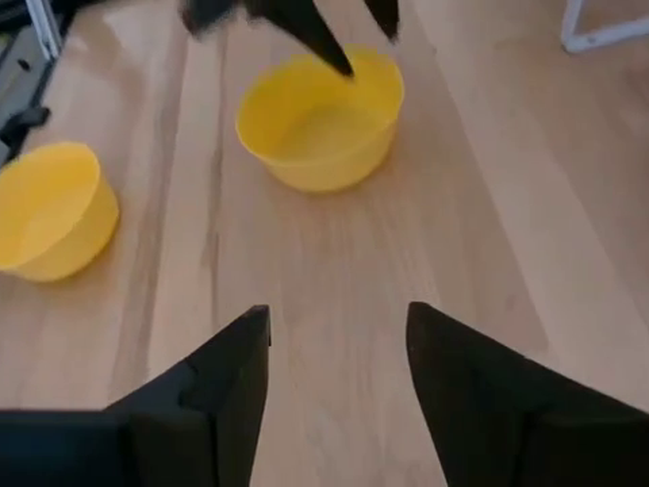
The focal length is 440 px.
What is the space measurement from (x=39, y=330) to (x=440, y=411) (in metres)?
0.323

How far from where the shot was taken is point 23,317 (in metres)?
0.319

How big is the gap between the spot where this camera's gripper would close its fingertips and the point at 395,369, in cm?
14.6

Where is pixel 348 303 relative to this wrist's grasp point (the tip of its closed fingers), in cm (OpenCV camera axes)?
(1.1, 1.8, 16.0)

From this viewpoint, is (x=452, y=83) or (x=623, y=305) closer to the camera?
(x=623, y=305)

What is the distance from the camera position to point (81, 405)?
26.9cm

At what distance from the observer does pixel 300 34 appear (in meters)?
0.274

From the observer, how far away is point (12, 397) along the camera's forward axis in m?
0.283

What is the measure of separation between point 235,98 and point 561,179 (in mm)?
275

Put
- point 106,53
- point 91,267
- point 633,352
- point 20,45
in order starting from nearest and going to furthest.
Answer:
point 633,352
point 91,267
point 106,53
point 20,45

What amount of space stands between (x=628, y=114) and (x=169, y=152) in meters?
0.346

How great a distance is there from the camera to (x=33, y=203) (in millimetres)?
360

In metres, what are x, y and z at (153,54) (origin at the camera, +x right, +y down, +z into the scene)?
(-0.193, -0.212, 0.479)

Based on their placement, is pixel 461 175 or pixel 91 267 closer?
pixel 461 175

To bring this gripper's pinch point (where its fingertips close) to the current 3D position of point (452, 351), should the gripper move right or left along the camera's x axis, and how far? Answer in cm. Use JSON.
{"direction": "right", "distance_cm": 2.1}

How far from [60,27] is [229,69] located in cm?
30.8

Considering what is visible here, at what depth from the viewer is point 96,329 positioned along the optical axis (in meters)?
0.298

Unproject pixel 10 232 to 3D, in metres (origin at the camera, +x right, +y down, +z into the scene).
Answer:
(-0.261, -0.009, 0.344)

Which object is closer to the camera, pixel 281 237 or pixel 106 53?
pixel 281 237

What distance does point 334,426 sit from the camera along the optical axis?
0.764 feet

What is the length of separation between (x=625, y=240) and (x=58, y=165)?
0.407 meters

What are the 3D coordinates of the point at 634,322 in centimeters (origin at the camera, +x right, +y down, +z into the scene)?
(15.6, 4.0, 23.1)

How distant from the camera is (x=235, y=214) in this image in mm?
327

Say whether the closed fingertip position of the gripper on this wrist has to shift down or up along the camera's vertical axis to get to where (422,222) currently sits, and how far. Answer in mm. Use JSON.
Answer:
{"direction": "up", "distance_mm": 33}

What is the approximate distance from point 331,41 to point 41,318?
0.288 metres

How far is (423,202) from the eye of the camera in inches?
11.69

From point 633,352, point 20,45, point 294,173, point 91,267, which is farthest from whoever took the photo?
point 20,45
